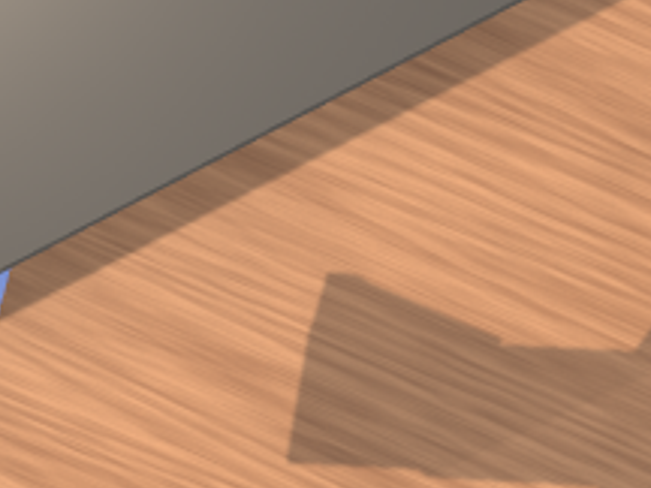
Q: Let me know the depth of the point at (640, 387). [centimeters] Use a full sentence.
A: Relative to the camera, the point at (640, 387) sits at a depth of 26.2 cm.
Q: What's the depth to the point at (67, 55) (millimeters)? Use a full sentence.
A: The camera sees the point at (67, 55) at a depth of 202 mm.
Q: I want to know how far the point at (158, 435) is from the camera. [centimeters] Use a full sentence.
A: The z-distance from the camera to the point at (158, 435) is 26.6 cm.
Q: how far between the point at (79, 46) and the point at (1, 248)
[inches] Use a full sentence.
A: The 3D distance between the point at (79, 46) and the point at (1, 248) comes to 1.3 in.
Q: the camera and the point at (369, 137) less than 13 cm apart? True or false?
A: False.
